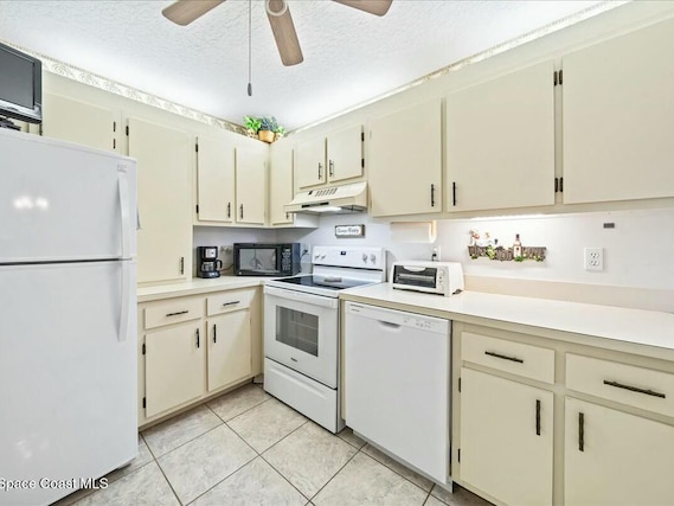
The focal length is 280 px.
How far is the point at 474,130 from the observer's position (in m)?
1.56

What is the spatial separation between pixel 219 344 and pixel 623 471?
214 centimetres

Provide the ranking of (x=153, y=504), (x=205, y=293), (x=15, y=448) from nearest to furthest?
1. (x=15, y=448)
2. (x=153, y=504)
3. (x=205, y=293)

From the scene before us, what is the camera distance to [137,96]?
228 centimetres

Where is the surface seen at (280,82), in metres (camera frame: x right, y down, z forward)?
(-0.45, -1.34, 2.21)

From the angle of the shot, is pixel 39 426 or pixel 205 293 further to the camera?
pixel 205 293

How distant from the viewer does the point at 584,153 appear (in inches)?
50.4

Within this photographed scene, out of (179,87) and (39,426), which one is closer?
(39,426)

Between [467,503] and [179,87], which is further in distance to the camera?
[179,87]

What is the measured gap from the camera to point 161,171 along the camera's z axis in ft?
6.57

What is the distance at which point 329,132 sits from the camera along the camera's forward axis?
7.32 feet

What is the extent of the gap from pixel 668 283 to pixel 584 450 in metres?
0.88

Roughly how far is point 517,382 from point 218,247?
2474 millimetres

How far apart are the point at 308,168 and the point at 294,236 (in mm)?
828

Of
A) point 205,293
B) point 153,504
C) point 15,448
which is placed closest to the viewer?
point 15,448

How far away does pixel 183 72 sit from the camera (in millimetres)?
2073

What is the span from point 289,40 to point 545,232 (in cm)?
171

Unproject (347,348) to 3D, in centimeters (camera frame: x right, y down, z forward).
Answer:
(6, 58, 174)

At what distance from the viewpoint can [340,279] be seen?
2378 mm

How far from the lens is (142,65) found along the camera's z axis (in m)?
1.98

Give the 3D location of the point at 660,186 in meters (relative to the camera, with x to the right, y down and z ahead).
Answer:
(1.24, -0.25, 1.14)

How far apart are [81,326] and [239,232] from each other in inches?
67.4

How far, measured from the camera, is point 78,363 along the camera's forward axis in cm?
125
